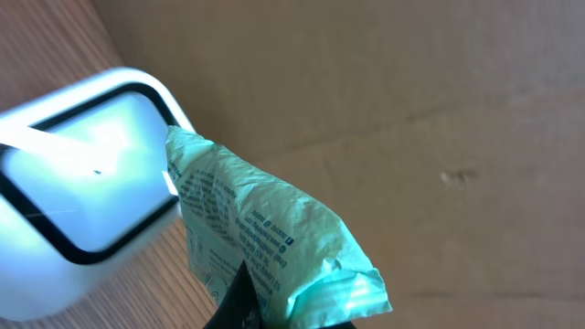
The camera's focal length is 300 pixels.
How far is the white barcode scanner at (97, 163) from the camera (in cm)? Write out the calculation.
Actual size: about 10.6 cm
Endpoints: (97, 75), (97, 283)
Size in pixels = 283 - 75 = 208 px
Depth = focal length * actual size / size in pixels = 300 * 10.6 / 208 = 15.3 cm
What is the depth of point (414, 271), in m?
0.23
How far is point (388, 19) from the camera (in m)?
0.18
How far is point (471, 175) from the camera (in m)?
0.19
